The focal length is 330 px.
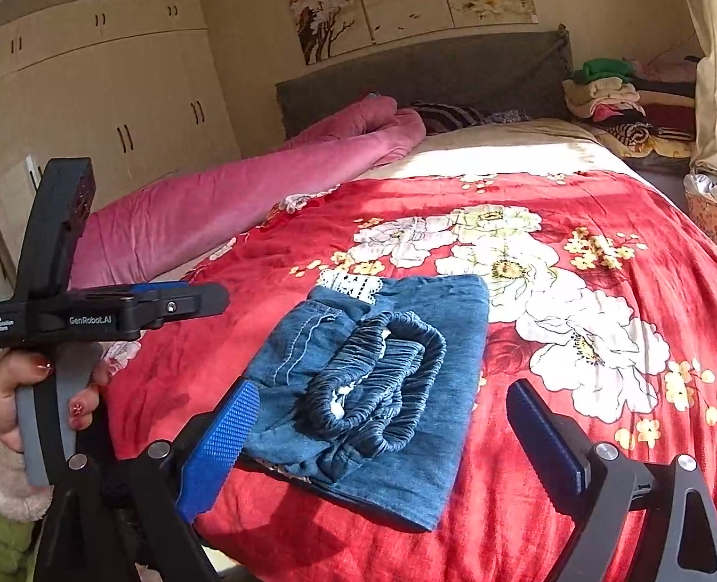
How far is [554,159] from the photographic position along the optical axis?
718 mm

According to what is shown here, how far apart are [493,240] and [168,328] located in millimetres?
485

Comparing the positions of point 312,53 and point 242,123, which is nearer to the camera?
point 312,53

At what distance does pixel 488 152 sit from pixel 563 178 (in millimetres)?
371

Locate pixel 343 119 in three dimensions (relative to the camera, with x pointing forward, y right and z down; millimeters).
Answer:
(1389, -84, -803)

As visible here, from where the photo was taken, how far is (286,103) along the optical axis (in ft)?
7.28

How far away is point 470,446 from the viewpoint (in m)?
0.19

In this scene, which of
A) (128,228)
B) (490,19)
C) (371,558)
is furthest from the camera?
(490,19)

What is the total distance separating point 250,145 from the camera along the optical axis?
2.72 meters

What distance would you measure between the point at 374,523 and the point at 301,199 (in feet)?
2.37

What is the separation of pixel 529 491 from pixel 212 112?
3.25 meters

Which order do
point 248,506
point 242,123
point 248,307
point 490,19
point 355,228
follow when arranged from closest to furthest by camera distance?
point 248,506 < point 248,307 < point 355,228 < point 490,19 < point 242,123

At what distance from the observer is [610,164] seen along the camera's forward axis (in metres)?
0.63

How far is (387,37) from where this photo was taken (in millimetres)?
1800

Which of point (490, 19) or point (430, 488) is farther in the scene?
point (490, 19)

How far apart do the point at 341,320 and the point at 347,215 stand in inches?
16.24

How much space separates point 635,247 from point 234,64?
10.569 feet

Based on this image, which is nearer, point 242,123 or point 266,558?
point 266,558

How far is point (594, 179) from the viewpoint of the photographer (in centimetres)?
50.4

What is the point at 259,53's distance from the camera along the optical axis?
7.158ft

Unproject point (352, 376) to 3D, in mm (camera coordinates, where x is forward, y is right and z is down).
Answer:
(201, -4, 54)

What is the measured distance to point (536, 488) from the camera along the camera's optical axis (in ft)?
0.50

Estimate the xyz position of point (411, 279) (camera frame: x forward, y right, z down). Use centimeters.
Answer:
(31.0, 5.1, -1.1)
